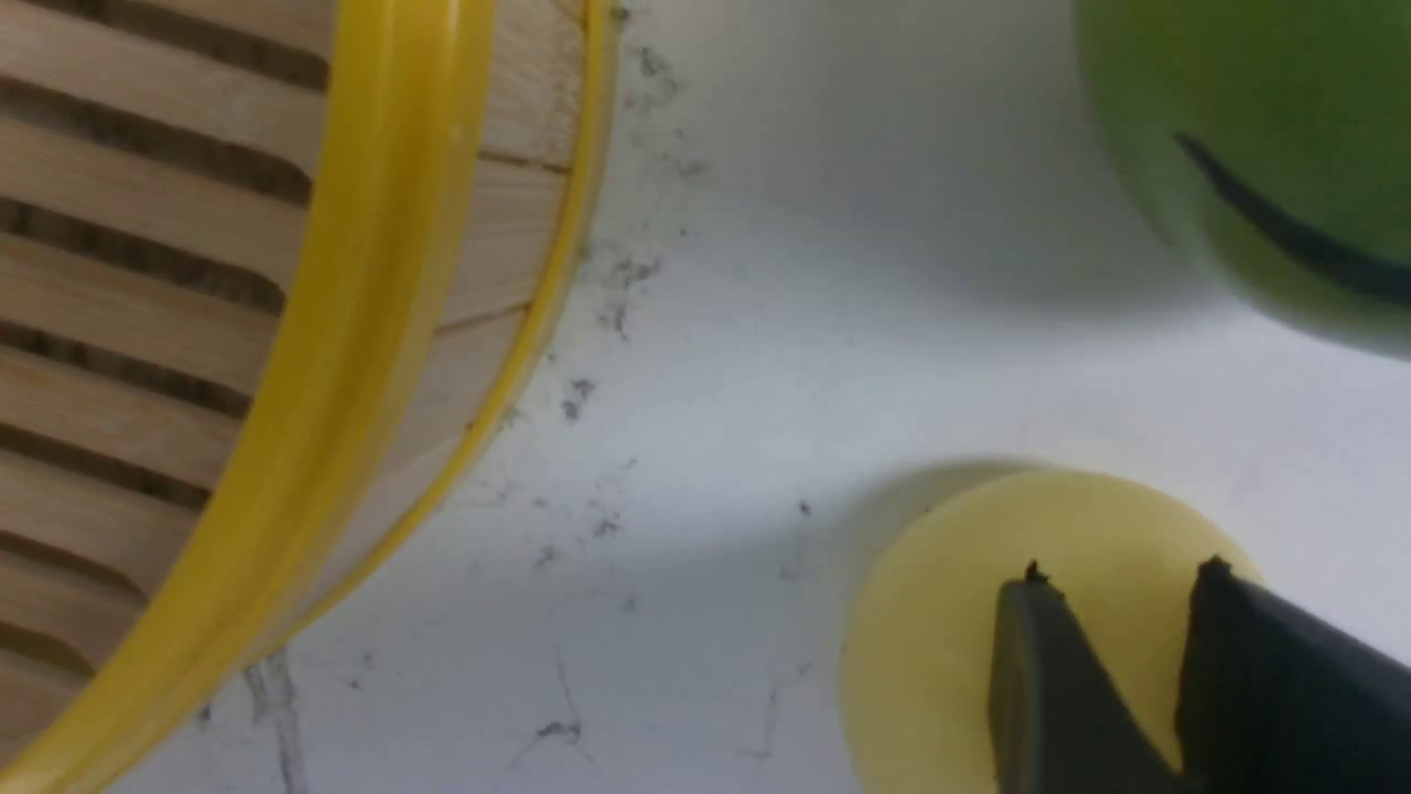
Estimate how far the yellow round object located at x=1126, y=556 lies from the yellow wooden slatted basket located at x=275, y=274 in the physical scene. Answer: 11.0 centimetres.
